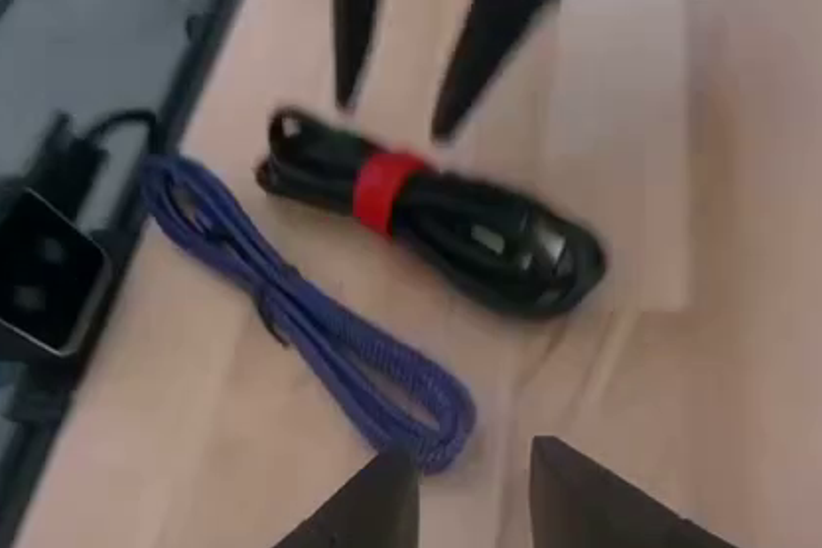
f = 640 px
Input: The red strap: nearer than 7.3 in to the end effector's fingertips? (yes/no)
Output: Yes
